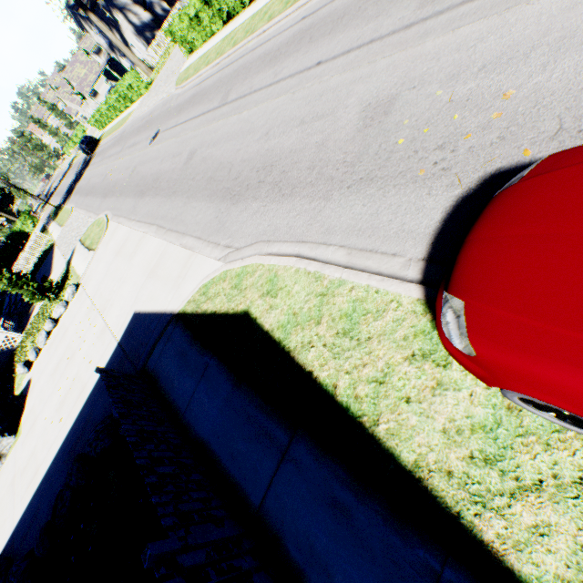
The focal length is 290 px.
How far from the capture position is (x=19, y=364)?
42.3 ft

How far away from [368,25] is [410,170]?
15.9 feet

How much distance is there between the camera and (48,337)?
43.7ft

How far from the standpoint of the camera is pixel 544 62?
3535mm

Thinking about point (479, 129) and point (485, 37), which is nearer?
point (479, 129)

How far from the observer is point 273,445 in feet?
12.0

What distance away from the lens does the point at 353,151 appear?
5109 mm

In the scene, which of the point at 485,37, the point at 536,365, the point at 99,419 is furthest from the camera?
the point at 99,419

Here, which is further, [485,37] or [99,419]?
[99,419]

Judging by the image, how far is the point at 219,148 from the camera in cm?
931

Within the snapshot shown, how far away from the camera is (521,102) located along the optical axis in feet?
11.5

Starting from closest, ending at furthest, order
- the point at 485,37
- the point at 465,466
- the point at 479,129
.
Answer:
the point at 465,466
the point at 479,129
the point at 485,37

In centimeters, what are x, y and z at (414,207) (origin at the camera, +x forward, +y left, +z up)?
(388, -164, 112)

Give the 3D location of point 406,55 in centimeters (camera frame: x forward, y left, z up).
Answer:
(526, -208, 426)

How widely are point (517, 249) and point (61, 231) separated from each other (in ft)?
106

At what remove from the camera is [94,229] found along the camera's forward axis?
16.5m

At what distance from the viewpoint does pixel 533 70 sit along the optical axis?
3582 millimetres

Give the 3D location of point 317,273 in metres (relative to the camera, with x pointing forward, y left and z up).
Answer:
(4.35, -0.39, 0.26)

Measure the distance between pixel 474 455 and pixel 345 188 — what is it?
3.99 metres

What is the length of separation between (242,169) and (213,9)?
48.4ft

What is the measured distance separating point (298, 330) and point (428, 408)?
1.91 m

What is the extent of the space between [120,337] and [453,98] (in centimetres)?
917

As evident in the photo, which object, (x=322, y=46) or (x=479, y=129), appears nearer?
(x=479, y=129)
